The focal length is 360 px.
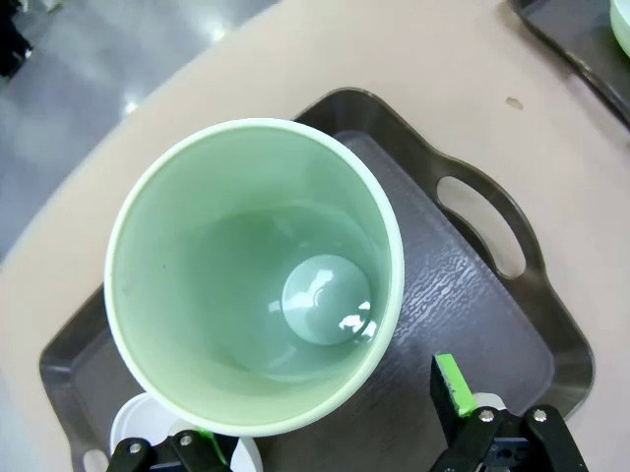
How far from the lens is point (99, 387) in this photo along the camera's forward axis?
0.234 meters

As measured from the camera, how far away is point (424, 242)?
239 mm

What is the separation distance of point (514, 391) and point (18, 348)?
420mm

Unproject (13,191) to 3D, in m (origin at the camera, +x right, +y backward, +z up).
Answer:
(-1.436, -1.294, 0.254)

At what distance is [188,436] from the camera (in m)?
0.090

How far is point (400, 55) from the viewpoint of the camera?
272 millimetres

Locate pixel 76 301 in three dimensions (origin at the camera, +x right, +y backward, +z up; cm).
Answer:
(-19.1, -24.7, -4.7)

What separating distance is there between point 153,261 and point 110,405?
7.98 inches

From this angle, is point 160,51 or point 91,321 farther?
point 160,51

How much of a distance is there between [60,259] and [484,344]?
0.345m

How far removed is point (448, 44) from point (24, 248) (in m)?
0.439

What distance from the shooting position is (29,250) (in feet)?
0.865

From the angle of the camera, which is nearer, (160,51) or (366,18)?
(366,18)

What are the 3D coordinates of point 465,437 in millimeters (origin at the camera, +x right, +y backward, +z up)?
(41, -79, -51)

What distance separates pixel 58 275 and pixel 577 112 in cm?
49.1

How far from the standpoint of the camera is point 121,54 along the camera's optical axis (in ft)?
4.472

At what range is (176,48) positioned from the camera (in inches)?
52.46

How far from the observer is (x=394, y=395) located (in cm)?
22.1

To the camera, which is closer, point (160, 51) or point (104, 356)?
point (104, 356)

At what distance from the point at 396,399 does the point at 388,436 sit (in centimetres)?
2.7

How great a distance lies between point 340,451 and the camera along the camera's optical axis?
216 millimetres
